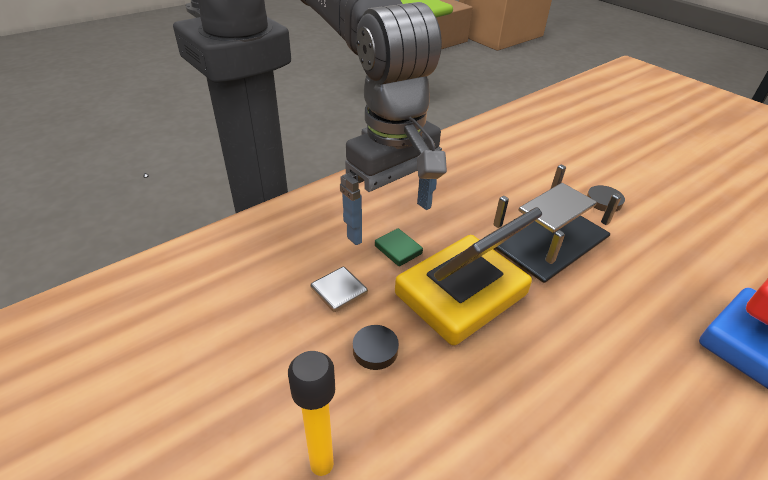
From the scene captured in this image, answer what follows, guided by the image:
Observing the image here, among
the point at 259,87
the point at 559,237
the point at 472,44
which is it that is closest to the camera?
the point at 559,237

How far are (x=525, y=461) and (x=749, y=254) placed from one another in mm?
494

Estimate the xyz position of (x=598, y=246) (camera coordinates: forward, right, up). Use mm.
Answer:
(710, 310, -9)

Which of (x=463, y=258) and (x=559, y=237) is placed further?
(x=559, y=237)

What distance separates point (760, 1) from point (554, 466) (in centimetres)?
447.4

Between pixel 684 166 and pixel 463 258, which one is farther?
pixel 684 166

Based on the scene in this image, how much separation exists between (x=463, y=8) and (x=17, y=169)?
2.751m

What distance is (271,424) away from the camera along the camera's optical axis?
49.3cm

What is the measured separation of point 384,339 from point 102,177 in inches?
80.81

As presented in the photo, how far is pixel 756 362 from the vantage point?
0.535 metres

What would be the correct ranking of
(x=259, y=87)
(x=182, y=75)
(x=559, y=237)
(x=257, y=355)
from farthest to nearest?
(x=182, y=75), (x=259, y=87), (x=559, y=237), (x=257, y=355)

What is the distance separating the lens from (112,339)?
1.846 ft

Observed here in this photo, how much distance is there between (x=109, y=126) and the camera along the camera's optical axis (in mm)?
2479

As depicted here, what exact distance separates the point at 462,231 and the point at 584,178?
0.887 ft

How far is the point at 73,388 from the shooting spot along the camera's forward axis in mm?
515

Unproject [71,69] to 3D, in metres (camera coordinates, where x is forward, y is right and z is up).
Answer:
(2.965, -1.885, 1.029)

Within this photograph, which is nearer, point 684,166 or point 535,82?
point 684,166

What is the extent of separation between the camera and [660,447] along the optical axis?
0.488m

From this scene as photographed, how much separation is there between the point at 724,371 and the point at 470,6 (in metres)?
3.312

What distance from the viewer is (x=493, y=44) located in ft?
11.191

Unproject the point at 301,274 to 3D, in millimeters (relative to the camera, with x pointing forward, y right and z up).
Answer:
(649, -109, -46)

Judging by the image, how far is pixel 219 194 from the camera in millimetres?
2089

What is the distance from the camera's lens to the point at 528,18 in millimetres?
3433
